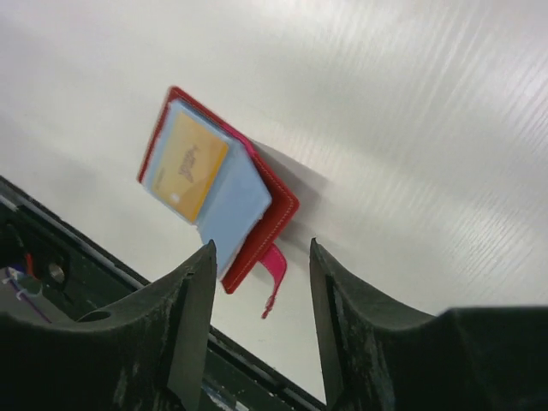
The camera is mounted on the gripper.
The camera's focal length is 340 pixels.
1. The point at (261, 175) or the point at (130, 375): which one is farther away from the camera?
The point at (261, 175) is the more distant one.
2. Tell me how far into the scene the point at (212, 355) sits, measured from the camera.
I'd say 376 millimetres.
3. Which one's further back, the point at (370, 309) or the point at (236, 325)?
The point at (236, 325) is farther.
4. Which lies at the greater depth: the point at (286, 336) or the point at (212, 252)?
The point at (286, 336), I'd say.
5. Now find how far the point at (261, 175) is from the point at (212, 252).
My estimate is 121 millimetres.
